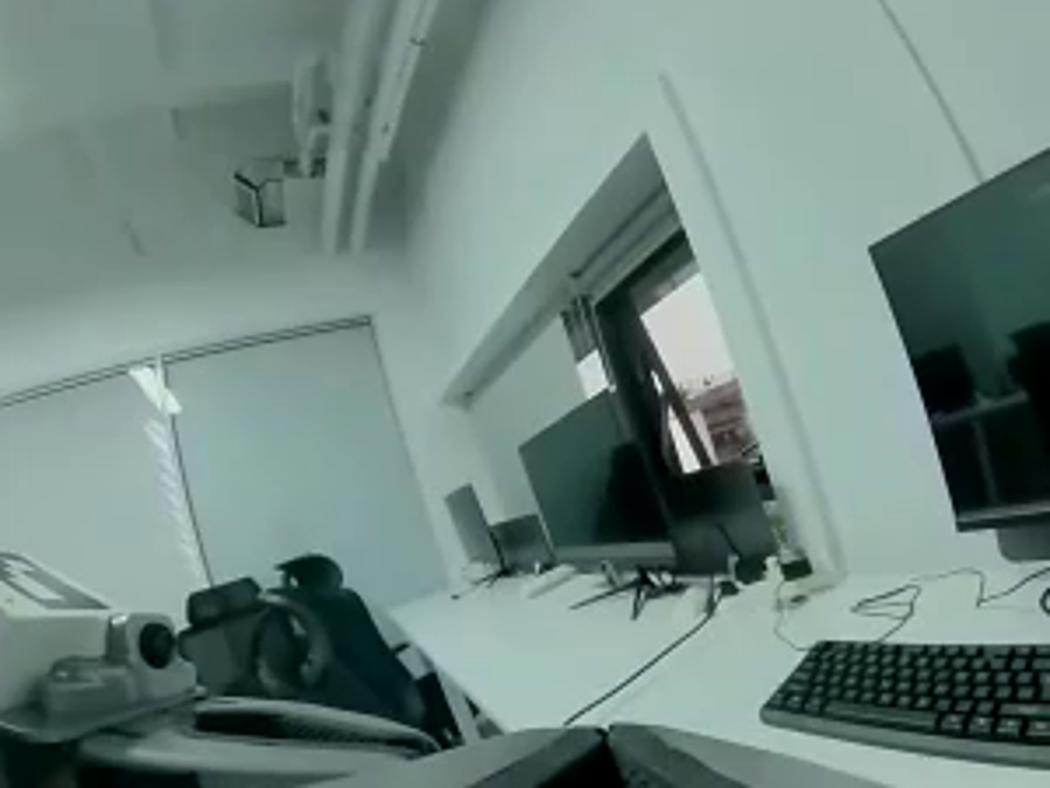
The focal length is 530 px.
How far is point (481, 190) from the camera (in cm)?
191.9
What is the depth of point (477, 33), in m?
1.645
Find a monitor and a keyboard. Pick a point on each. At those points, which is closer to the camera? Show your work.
Monitor: at (596, 502), depth ≈ 122.9 cm
Keyboard: at (894, 684), depth ≈ 45.7 cm
Comparison: 45.7 < 122.9
Answer: keyboard
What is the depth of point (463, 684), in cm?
103.6
